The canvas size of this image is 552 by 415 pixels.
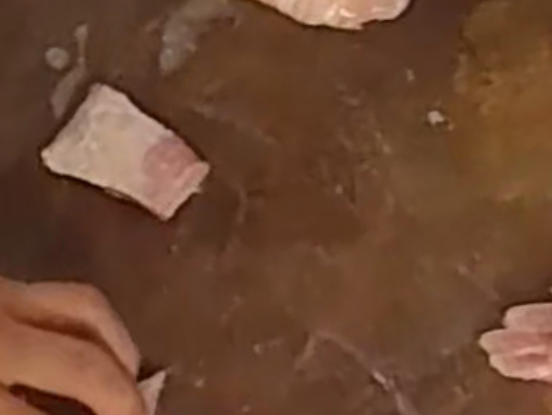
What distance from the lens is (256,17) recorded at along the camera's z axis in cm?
50.4

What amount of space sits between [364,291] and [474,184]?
2.61 inches

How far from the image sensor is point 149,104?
0.498 metres

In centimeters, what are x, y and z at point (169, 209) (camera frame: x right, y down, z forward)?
(-4.3, 0.1, 47.9)

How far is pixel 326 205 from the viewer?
1.611ft

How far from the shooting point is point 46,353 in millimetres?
414

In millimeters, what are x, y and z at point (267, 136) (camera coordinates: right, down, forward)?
(-3, -30, 495)

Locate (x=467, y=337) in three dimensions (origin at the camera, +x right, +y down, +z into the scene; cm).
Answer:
(7.8, 5.3, 47.9)

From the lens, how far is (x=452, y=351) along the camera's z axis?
0.478 m

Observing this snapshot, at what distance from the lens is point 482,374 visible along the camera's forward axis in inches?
18.77

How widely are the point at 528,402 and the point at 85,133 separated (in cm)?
21.1

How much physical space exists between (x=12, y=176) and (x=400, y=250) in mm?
165

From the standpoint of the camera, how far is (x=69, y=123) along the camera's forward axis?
1.593ft

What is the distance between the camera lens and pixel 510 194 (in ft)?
1.628

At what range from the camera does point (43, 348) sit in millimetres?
414

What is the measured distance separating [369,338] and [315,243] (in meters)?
0.045

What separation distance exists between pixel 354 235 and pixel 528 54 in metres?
0.112
